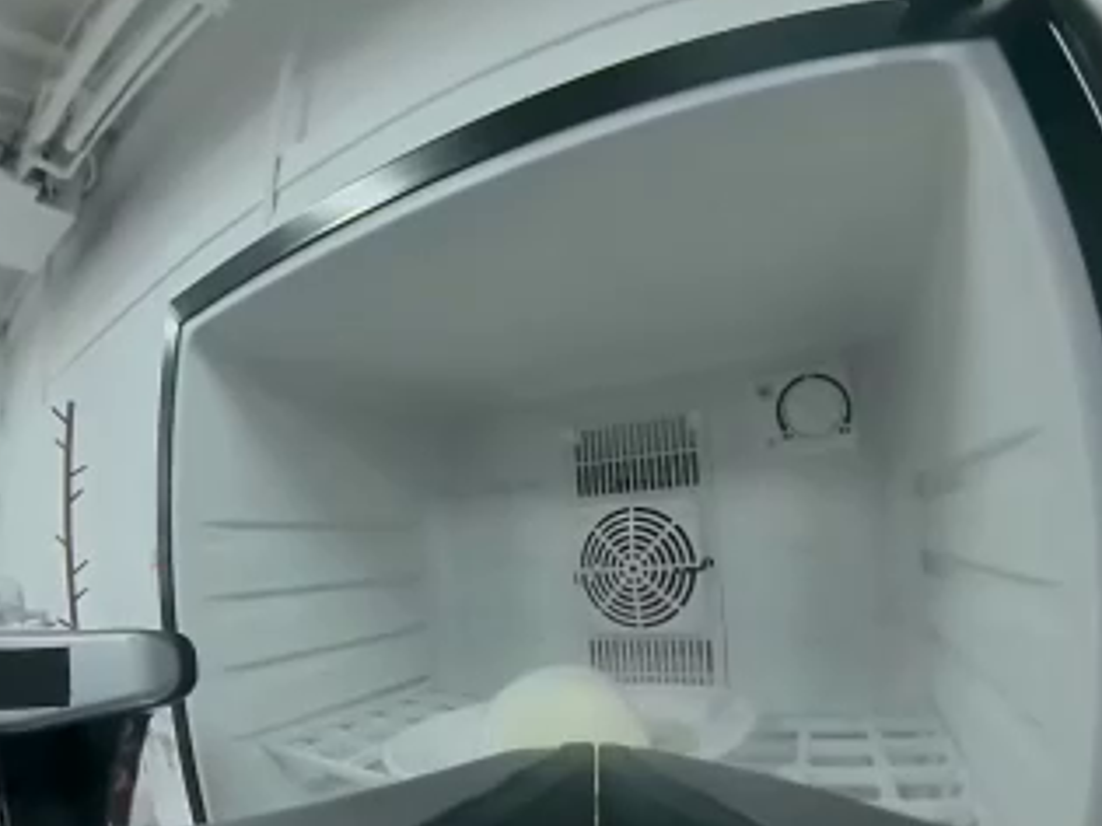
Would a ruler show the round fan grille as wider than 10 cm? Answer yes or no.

no

